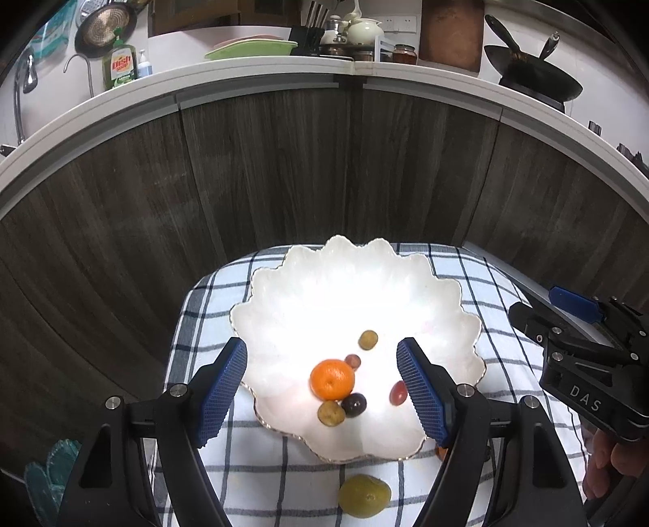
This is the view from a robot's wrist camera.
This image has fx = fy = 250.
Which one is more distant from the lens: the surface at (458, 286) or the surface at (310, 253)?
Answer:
the surface at (310, 253)
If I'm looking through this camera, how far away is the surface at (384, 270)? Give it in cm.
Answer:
34.5 centimetres
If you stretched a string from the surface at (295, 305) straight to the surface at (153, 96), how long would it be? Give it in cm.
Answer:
38.1 centimetres
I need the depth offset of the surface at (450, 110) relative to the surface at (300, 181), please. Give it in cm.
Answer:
-19.3 centimetres
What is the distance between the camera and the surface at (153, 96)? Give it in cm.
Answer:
22.8 centimetres
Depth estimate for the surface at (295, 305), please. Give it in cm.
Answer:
32.7 centimetres
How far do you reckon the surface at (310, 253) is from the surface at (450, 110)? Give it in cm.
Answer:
43.5 centimetres
